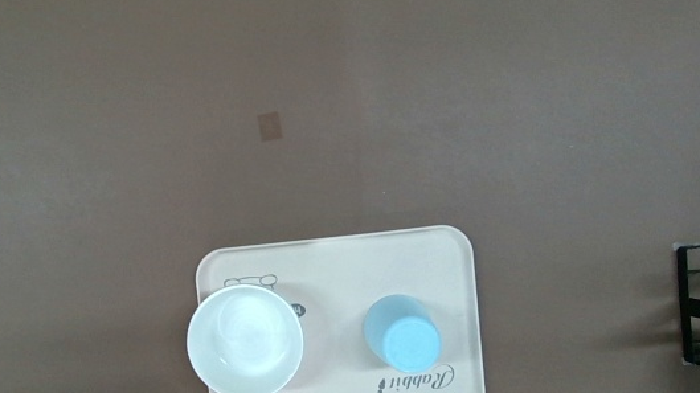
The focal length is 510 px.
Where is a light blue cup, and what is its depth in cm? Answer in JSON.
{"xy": [401, 334], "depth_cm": 48.5}
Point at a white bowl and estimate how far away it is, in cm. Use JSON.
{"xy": [245, 334], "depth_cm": 56.1}
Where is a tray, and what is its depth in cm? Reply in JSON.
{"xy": [343, 391], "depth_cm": 57.4}
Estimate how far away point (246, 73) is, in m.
0.56
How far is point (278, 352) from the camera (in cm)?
55.4
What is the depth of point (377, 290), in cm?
56.8
